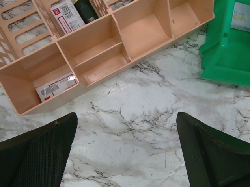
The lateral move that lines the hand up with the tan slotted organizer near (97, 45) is 0.06 m left.
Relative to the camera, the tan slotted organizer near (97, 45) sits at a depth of 0.29 m.
